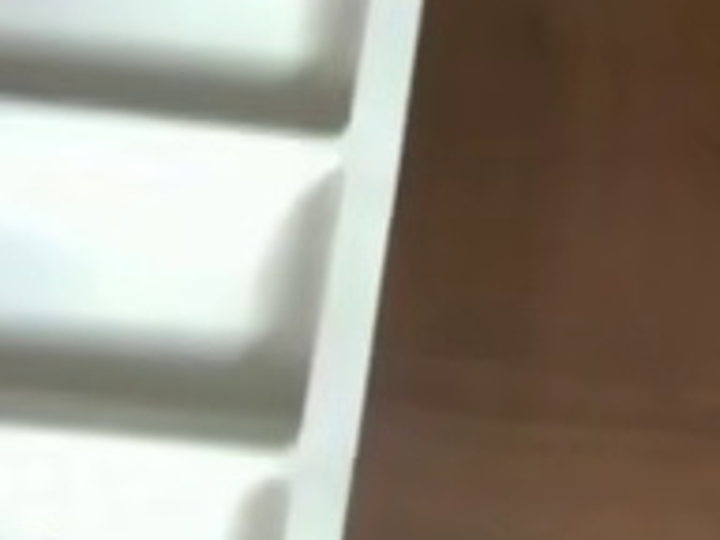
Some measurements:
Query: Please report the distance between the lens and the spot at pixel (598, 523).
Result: 42.9 centimeters
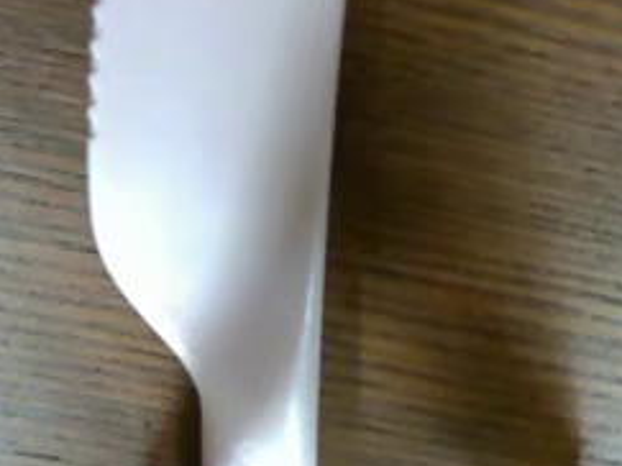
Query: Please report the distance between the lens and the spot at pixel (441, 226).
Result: 8.2 centimeters
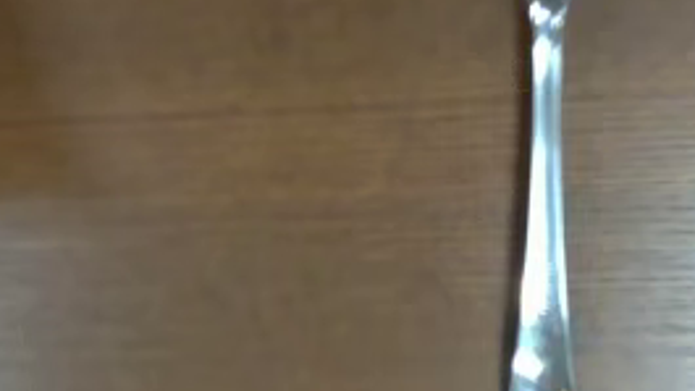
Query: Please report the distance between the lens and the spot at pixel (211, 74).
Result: 20.8 centimeters
